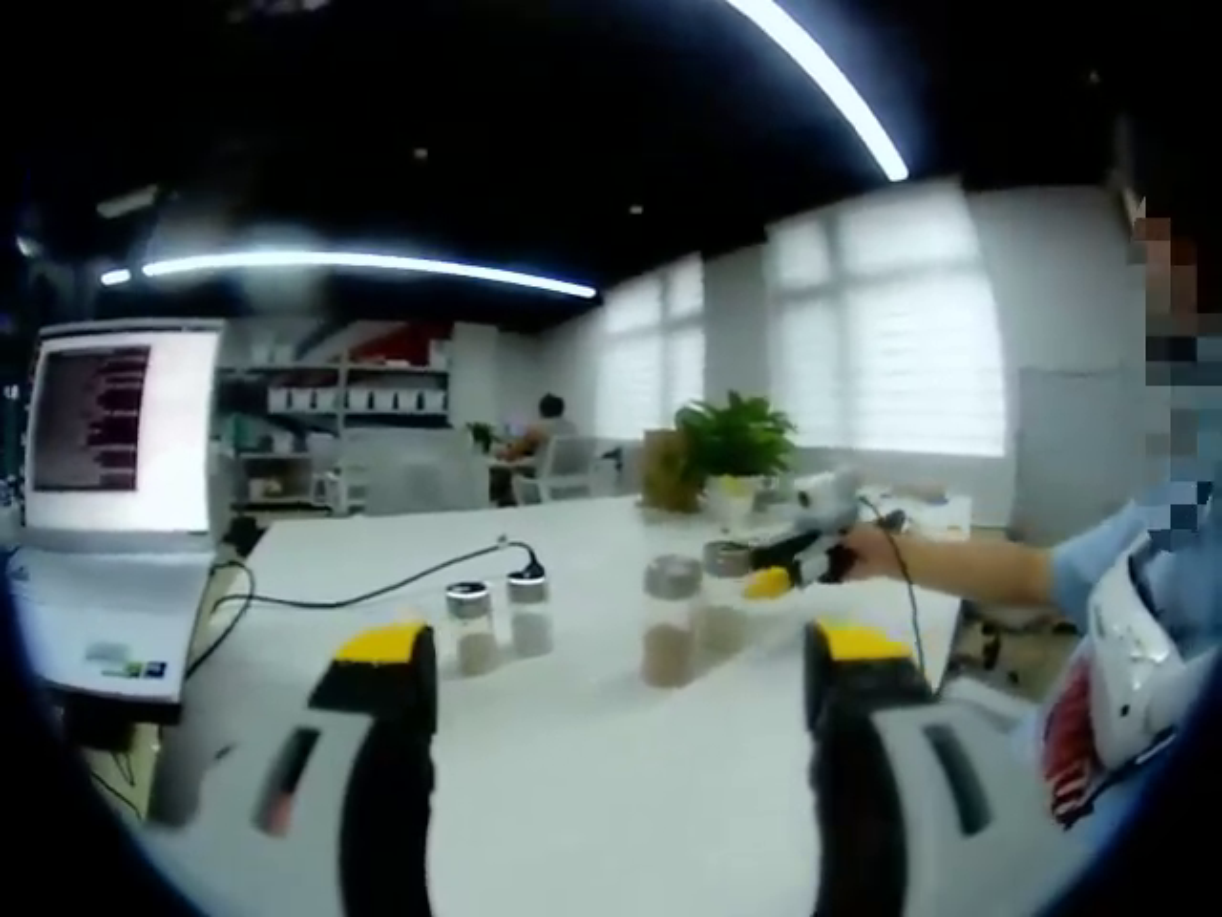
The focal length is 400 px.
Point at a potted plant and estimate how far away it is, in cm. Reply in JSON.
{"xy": [739, 444], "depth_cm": 105.2}
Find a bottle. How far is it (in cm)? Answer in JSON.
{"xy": [673, 577], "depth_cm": 33.6}
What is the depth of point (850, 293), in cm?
221.0
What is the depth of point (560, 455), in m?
2.798
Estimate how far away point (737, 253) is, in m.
2.932
